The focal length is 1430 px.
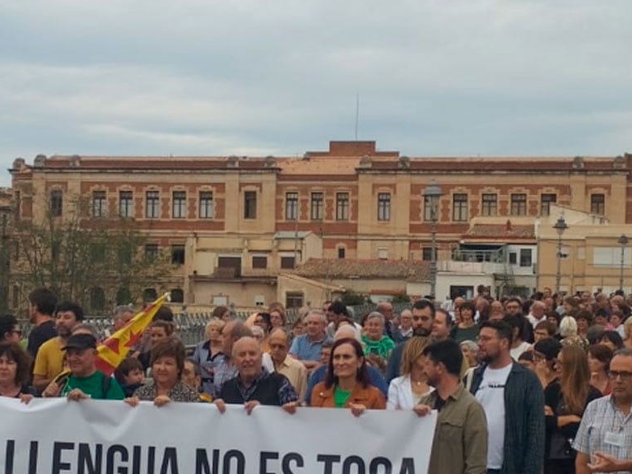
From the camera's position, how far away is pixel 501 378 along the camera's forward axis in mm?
10106

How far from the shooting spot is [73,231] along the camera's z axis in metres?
76.7

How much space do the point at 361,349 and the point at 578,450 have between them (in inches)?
74.5

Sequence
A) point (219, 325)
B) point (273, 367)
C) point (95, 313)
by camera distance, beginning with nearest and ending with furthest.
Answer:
point (273, 367) → point (219, 325) → point (95, 313)

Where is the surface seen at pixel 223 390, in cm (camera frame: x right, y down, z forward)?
(-62, 104, 968)

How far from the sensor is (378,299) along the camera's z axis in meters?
66.9

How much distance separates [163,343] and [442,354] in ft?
6.70

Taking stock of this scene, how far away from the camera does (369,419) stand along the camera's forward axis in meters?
9.06

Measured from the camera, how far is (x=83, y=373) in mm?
10065

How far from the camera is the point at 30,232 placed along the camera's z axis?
78.0 m

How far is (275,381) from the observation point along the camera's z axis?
9.55 meters

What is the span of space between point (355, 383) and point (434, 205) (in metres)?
32.4

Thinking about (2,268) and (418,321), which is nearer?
(418,321)

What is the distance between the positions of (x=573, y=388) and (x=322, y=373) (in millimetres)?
2074

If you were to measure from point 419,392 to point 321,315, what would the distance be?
15.8 feet

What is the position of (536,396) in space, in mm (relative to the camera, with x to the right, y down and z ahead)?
(1517, 1098, 9755)

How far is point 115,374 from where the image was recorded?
445 inches

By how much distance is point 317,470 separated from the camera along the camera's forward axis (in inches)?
361

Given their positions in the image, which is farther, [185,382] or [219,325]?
[219,325]

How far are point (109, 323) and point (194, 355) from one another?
11832 mm

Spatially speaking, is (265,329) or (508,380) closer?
(508,380)

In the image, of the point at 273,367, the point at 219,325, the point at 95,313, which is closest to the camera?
the point at 273,367

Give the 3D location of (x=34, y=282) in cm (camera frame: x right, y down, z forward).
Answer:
(-1479, 243, 7636)
